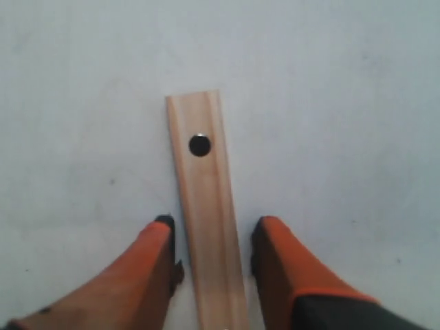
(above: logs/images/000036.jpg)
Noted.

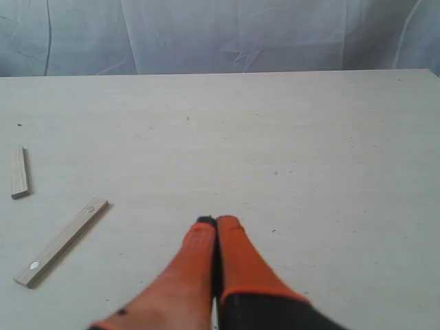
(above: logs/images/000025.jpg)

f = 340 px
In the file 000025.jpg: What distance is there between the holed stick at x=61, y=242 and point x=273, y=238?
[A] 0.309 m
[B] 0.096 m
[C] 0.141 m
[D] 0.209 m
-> D
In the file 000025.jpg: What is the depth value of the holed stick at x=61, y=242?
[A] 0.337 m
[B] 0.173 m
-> A
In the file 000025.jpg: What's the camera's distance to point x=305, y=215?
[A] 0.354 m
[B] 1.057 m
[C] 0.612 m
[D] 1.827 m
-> A
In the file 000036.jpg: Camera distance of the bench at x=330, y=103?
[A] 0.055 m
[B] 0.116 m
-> B
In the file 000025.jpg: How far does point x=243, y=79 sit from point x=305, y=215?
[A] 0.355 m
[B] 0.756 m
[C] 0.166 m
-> A
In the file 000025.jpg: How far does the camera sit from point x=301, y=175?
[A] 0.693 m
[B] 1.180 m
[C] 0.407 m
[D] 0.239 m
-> C
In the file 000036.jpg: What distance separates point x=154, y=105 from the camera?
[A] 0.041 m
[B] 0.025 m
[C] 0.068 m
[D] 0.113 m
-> D
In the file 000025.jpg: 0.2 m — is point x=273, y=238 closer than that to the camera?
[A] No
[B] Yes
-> A
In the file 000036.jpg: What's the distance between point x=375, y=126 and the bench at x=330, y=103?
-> 0.018 m
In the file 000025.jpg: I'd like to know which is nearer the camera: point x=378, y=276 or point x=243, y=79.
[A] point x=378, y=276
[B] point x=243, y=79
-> A
